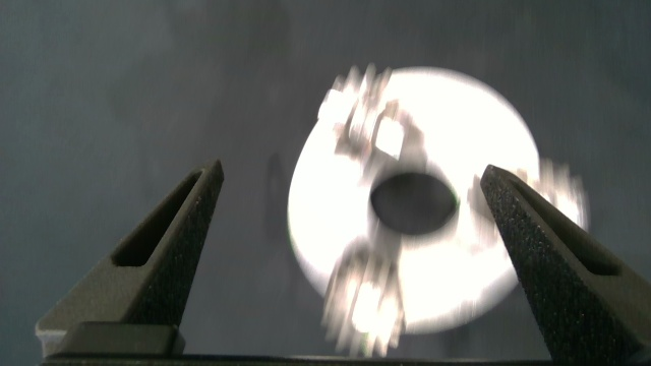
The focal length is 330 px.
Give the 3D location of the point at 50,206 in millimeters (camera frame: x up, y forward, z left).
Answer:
(-16, 211, 177)

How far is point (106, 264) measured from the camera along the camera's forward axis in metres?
0.074

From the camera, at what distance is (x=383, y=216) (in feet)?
0.626

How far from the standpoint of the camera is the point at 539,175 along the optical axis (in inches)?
7.00

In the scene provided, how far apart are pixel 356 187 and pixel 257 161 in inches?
2.35

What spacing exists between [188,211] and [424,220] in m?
0.137

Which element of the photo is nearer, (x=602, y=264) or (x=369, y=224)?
(x=602, y=264)

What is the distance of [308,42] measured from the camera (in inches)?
7.12

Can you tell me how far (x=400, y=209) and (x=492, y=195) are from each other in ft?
0.249

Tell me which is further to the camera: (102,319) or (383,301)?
(383,301)

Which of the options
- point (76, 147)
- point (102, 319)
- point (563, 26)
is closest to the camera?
point (102, 319)

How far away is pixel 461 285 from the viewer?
184 mm

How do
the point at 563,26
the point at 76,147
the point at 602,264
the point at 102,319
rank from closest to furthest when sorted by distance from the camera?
the point at 102,319 < the point at 602,264 < the point at 563,26 < the point at 76,147

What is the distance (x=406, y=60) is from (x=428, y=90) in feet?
0.070

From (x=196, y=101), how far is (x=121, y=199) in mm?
80

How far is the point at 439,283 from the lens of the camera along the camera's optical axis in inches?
7.31

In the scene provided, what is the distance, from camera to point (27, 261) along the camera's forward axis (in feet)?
0.717

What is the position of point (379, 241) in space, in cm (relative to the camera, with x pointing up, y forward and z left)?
(-3.4, 18.9, -3.1)

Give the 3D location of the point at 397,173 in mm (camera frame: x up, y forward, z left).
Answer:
(5, 186, -41)

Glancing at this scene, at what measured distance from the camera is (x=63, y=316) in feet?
0.202

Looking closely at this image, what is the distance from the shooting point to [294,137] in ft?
0.622

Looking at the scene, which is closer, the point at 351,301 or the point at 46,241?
the point at 351,301

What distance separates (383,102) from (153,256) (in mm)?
133
